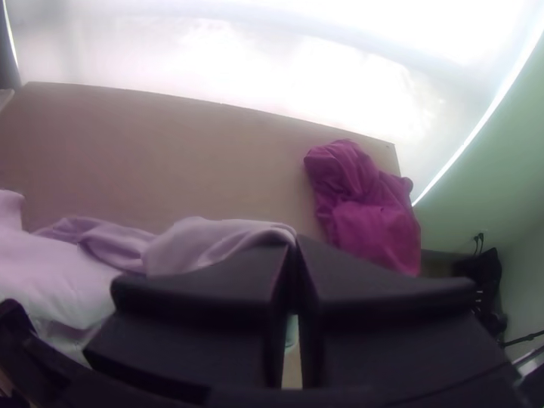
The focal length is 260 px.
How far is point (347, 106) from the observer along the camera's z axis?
2.183 feet

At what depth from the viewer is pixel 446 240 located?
3.773ft

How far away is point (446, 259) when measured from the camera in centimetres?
129.8

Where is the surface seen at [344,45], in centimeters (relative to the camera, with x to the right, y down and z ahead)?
(17.0, -37.6, 51.9)

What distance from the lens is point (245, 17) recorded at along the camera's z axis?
1.655 ft

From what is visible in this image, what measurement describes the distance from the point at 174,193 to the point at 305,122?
0.318 m

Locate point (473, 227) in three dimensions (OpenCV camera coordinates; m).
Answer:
(0.986, 0.152, 1.002)

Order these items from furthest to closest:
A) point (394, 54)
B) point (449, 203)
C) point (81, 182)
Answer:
1. point (449, 203)
2. point (394, 54)
3. point (81, 182)

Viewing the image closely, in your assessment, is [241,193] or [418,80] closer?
[241,193]

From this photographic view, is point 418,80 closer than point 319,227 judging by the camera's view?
No

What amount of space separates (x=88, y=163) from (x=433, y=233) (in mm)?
1378

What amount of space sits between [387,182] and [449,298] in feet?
1.394

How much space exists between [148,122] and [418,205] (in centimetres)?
100.3

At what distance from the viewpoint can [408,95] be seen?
1.915 ft

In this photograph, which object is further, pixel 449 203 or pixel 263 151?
pixel 449 203

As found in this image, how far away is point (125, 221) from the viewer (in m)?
0.370

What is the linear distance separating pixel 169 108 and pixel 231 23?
0.264 m

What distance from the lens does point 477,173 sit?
0.716 meters

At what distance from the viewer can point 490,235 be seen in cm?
103.5

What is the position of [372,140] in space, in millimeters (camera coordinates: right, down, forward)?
(230, -144, 550)

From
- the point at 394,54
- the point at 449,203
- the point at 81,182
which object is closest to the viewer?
the point at 81,182

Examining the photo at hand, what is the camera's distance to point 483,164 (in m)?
0.673

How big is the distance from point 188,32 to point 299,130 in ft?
1.361
